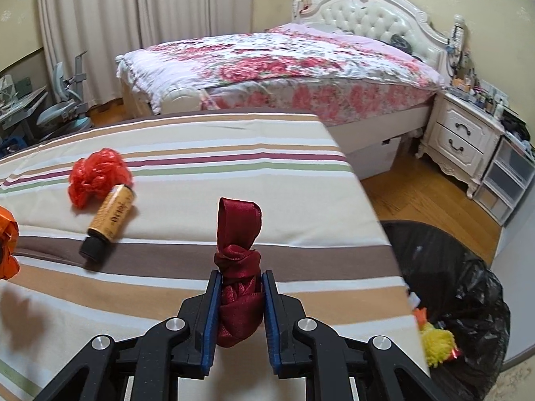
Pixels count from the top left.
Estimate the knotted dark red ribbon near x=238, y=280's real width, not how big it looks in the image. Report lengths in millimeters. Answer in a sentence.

A grasp on the knotted dark red ribbon near x=238, y=280 requires a jaw opening of about 19 mm.

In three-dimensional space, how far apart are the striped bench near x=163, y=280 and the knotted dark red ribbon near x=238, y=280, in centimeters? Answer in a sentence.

The real-world distance between the striped bench near x=163, y=280 and the knotted dark red ribbon near x=238, y=280 is approximately 7.4 cm.

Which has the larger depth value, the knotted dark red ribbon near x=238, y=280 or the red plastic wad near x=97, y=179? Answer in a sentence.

As for the knotted dark red ribbon near x=238, y=280 and the red plastic wad near x=97, y=179, the farther away is the red plastic wad.

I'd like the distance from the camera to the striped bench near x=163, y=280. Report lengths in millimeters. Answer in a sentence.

The distance from the camera to the striped bench near x=163, y=280 is 159 mm.

